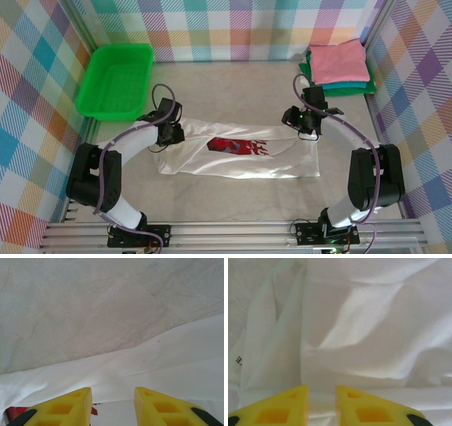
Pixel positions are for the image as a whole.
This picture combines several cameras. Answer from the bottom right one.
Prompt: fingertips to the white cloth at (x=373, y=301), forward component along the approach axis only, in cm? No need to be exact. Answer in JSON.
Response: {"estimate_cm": 4}

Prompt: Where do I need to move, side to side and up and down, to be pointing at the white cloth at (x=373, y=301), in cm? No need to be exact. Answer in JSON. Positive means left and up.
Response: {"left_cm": -3, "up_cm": 3}

